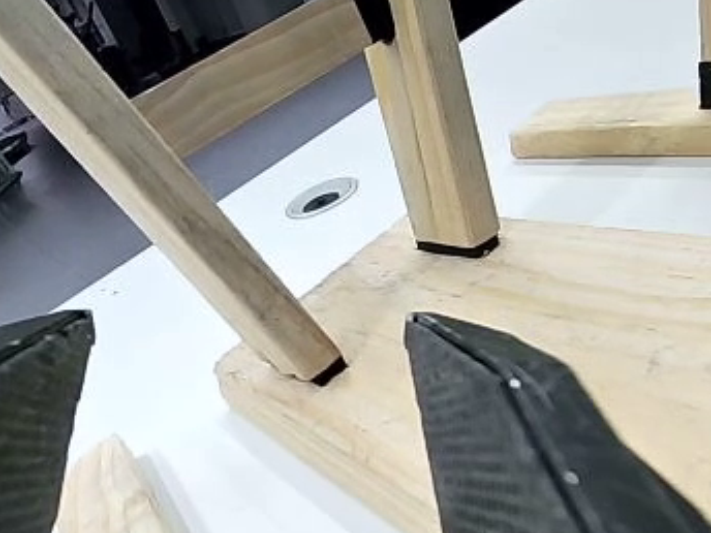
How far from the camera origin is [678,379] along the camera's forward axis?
7.13 inches

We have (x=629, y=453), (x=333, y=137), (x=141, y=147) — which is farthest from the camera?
(x=333, y=137)

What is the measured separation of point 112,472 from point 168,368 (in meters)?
0.105

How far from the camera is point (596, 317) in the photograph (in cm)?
21.4

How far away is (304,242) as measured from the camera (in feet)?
1.383

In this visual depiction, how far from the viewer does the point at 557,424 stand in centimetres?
6.5

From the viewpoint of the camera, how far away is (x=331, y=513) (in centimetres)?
21.4

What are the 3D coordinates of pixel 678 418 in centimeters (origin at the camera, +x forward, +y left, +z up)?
(16.9, -8.0, -3.8)

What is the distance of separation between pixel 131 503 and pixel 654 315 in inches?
7.34

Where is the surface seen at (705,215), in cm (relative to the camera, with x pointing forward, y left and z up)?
(28.8, -14.3, 2.0)

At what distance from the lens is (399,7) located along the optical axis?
247mm

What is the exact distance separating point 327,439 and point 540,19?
56.9 centimetres

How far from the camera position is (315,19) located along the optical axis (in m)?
0.236

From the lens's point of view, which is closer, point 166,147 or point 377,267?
point 166,147

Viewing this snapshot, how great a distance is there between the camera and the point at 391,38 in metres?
0.253

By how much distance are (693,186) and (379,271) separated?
14.5 centimetres

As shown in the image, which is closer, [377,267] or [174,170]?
[174,170]

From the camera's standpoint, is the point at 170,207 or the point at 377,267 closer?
the point at 170,207

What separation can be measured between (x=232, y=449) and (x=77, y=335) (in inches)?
7.31

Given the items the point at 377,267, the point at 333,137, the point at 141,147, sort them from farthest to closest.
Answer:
1. the point at 333,137
2. the point at 377,267
3. the point at 141,147

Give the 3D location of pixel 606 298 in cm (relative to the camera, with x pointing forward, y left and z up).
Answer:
(22.1, -8.1, -1.1)

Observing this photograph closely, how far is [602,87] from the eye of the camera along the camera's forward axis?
45.7cm

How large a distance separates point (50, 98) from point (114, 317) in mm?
281
